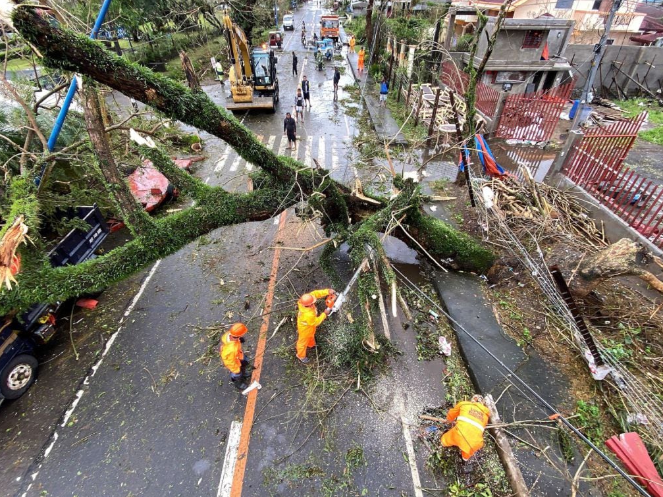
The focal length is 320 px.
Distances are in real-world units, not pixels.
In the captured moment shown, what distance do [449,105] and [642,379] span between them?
12.5 metres

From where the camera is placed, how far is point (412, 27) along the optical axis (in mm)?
20283

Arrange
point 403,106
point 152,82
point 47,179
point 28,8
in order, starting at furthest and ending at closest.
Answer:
point 403,106 → point 47,179 → point 152,82 → point 28,8

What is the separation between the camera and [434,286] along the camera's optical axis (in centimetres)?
661

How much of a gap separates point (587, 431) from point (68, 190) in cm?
1058

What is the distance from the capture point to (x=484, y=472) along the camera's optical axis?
3.93 meters

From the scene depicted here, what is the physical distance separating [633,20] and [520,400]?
31.3m

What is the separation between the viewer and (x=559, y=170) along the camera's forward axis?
8.17 metres

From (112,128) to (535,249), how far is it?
8.74 metres

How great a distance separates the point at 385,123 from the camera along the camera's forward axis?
555 inches

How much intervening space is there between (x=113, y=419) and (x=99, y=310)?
8.11ft

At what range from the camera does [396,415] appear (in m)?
4.50

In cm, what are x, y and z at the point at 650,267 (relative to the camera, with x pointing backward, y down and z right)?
(-605, 37, 610)

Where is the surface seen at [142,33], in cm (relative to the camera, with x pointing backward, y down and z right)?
(-2323, -1578, -1385)

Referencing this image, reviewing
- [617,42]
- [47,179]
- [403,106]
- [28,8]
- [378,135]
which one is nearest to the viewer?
[28,8]

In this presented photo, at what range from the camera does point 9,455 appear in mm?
4119

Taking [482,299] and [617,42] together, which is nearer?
[482,299]

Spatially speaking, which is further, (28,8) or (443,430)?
(443,430)

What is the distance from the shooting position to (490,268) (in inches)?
266

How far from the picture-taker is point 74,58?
3.26m

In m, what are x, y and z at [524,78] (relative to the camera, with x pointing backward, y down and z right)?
(-16.64, -8.95, 10.13)

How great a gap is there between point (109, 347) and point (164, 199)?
4624mm
